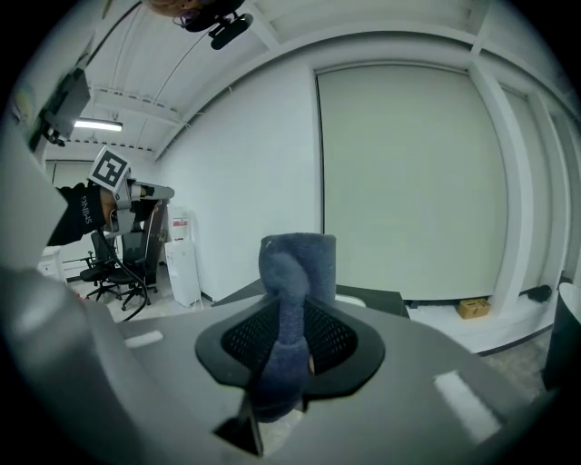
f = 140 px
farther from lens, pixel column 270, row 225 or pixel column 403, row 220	Pixel column 270, row 225.
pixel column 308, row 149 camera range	32.4 inches.
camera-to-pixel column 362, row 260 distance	33.9 inches.
